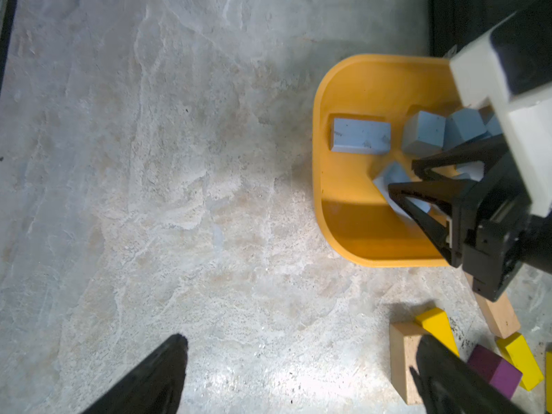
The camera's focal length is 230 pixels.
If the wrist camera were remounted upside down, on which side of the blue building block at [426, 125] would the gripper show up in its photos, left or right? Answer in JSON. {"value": "right"}
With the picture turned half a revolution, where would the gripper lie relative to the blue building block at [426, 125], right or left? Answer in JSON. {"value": "right"}
